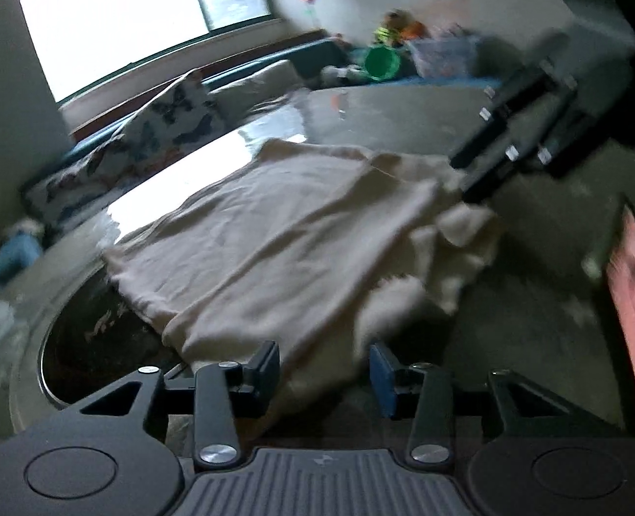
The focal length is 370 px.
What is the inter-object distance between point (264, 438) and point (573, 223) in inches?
9.85

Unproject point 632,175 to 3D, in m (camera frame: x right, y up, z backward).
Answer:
(0.302, 0.081, -0.247)

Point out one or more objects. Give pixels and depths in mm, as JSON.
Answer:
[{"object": "butterfly pillow", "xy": [162, 133], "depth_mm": 1709}, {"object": "cream garment", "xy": [274, 235], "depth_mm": 268}, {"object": "green bowl", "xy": [382, 64], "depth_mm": 2067}]

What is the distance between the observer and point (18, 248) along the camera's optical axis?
41.97 inches

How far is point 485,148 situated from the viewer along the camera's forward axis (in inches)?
10.18

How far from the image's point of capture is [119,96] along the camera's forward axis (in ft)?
7.070

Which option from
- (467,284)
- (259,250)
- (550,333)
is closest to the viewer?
(550,333)

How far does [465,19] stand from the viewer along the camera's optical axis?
5.588ft

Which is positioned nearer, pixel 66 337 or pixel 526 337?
pixel 526 337

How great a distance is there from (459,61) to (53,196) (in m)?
2.234

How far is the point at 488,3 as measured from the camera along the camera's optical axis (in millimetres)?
1524

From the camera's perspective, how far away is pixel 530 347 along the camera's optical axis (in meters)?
0.159

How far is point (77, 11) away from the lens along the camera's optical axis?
1.764m

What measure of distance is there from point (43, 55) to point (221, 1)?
1.531 metres

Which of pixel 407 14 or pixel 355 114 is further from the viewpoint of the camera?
pixel 407 14

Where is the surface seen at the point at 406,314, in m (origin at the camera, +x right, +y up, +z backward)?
(0.044, -0.028, -0.177)

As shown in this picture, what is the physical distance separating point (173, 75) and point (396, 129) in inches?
100.50

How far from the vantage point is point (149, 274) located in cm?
32.5
